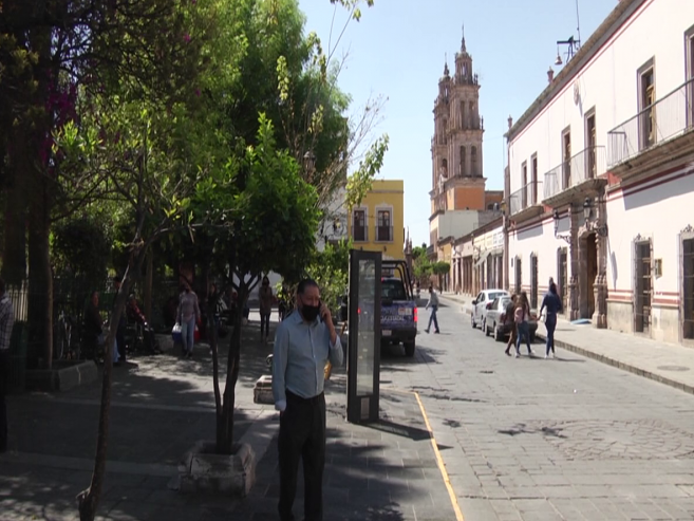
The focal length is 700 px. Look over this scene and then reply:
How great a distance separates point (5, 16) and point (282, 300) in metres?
9.16

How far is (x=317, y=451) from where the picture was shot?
187 inches

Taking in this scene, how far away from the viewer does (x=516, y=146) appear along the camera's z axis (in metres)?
39.8

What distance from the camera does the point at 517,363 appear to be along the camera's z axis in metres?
16.4

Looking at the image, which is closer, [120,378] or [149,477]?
[149,477]

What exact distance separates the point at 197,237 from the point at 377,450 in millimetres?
3261

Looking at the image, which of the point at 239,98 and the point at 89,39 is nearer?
the point at 89,39

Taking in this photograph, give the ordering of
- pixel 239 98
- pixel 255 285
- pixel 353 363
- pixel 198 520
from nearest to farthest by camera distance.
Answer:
pixel 198 520, pixel 255 285, pixel 353 363, pixel 239 98

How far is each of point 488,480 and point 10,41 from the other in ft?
22.4

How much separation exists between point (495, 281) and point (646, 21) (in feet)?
90.9

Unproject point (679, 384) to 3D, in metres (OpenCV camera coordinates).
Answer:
(5.78, 2.15, 12.45)

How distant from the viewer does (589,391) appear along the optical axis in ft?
39.5

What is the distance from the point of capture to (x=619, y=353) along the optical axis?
56.7 feet

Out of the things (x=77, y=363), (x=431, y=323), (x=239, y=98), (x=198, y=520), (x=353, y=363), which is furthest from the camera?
(x=431, y=323)

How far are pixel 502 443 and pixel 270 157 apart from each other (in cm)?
450

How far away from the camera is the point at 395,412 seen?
973 centimetres

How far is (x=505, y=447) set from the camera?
25.9 ft

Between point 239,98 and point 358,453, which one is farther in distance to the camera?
point 239,98

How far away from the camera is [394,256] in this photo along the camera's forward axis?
53.7m

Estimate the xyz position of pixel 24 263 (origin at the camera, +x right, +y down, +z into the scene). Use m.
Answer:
(-4.92, 0.05, 10.52)

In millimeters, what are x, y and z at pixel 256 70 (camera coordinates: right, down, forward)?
(-2241, -4686, 17181)

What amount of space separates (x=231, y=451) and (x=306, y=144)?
10.9m

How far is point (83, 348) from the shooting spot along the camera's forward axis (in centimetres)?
1321
